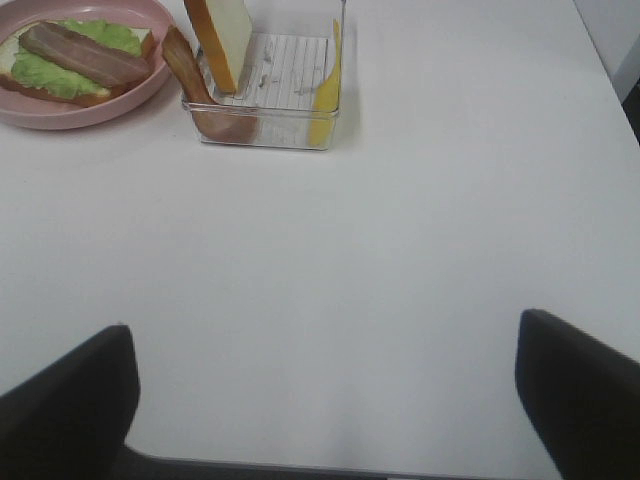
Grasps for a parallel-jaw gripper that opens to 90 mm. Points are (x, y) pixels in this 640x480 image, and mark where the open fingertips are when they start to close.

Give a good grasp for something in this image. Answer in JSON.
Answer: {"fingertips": [[155, 58], [217, 62]]}

